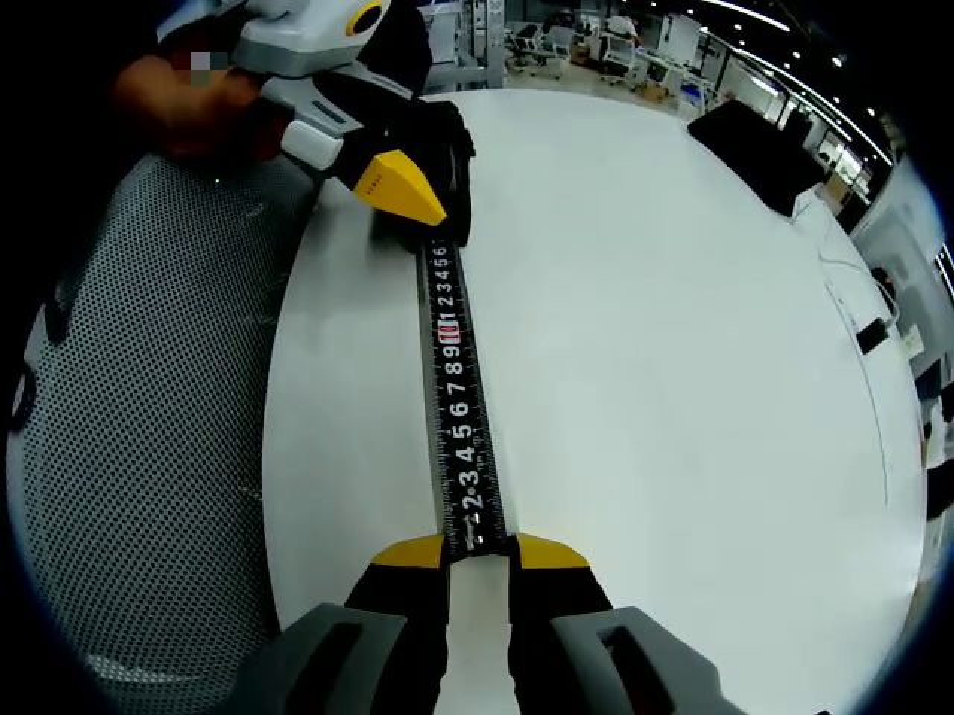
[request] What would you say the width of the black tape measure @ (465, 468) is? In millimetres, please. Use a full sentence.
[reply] The real-world width of the black tape measure @ (465, 468) is close to 22 millimetres.
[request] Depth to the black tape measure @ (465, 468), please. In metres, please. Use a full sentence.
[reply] Seen from the camera, the black tape measure @ (465, 468) lies at a depth of 0.116 metres.
